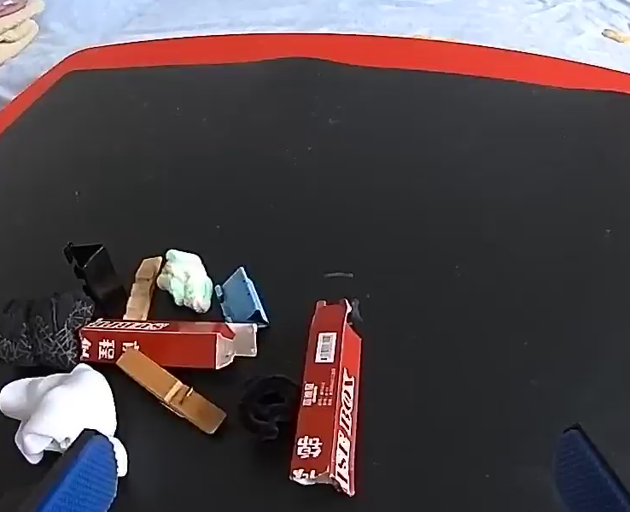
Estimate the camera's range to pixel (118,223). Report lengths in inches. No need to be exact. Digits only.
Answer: 13
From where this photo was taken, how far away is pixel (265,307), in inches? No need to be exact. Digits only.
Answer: 11
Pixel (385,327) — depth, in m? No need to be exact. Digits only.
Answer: 0.26
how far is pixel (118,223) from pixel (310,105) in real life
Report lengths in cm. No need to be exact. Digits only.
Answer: 18
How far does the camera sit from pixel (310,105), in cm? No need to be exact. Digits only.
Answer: 42
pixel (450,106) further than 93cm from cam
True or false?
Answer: False.
